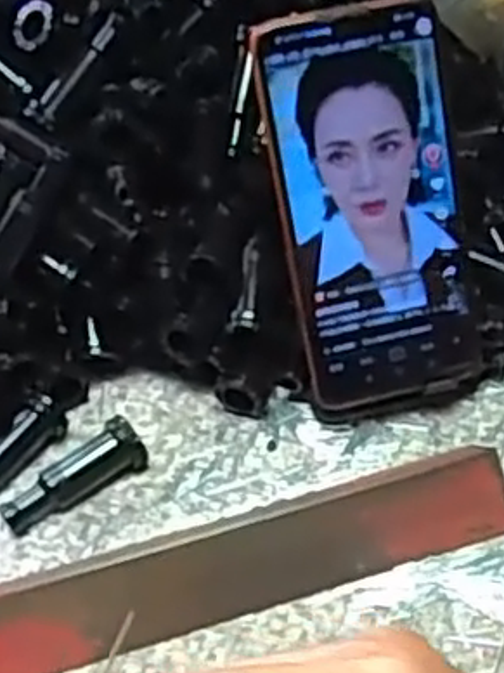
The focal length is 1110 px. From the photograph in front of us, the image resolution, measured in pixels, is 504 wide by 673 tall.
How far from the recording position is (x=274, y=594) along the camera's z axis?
1.459ft

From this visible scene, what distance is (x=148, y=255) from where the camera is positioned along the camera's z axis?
1.731 feet

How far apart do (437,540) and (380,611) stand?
0.039 m

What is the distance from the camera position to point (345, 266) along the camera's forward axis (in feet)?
1.570

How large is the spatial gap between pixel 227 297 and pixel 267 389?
0.047m

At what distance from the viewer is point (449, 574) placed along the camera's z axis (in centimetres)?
44.9

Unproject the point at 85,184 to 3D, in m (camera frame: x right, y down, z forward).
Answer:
(-0.080, -0.073, 0.550)

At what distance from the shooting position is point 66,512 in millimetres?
496

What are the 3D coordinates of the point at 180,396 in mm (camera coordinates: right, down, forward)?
(-34, 29, 544)

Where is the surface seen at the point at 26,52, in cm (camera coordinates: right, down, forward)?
(-10.6, -13.5, 54.7)

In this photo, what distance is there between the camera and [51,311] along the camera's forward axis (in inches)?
21.65

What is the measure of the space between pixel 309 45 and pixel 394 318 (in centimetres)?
12.1

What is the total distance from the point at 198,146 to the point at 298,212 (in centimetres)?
10.2

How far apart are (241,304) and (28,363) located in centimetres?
10.1

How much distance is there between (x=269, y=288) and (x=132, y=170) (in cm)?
8.8

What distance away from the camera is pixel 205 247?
523 mm

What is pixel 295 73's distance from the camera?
17.82 inches

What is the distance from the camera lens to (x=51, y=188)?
0.517 meters
